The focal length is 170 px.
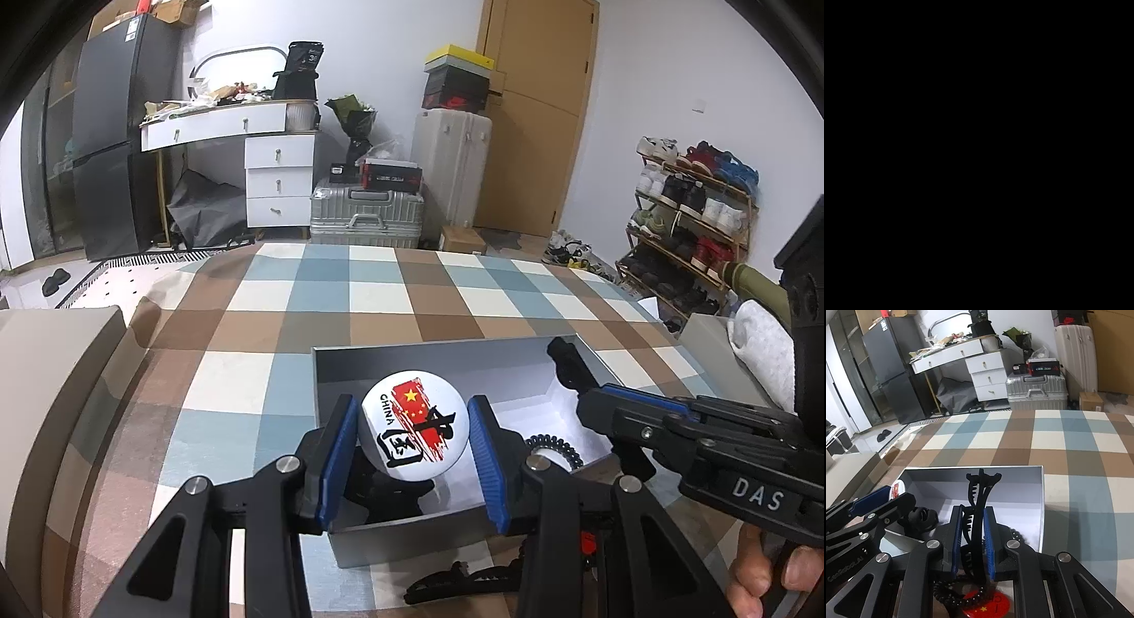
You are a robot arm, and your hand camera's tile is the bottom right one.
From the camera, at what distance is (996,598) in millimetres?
113

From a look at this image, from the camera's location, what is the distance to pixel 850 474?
1.010 feet

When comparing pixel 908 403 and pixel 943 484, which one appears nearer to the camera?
pixel 943 484

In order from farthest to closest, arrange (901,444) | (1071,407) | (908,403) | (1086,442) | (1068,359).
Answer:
(908,403), (1071,407), (1068,359), (901,444), (1086,442)

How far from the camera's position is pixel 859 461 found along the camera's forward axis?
1.134 ft

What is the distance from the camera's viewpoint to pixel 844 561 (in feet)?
0.204

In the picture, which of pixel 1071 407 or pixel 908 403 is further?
pixel 908 403

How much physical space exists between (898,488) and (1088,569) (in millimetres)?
216

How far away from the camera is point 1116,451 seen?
0.227 metres

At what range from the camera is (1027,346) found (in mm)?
1301

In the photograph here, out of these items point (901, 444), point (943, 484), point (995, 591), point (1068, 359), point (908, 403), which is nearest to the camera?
point (995, 591)

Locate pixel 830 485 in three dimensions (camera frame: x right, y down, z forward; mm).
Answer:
(-388, 55, 304)

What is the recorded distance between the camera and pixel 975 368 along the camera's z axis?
1.367 m

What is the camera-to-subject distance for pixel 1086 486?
0.199 meters

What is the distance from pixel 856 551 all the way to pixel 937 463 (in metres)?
0.263

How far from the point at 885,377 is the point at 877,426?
1.062m

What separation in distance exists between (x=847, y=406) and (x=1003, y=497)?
3.364 meters

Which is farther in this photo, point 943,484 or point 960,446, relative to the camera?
point 960,446

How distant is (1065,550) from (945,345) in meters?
1.772

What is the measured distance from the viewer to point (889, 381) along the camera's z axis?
1.660 meters

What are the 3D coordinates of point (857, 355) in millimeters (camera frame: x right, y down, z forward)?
(-1739, -1585, 1554)

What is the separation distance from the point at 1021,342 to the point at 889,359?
56.48 inches

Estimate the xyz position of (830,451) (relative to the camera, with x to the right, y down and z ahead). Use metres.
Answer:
(-1.412, -0.130, 1.120)
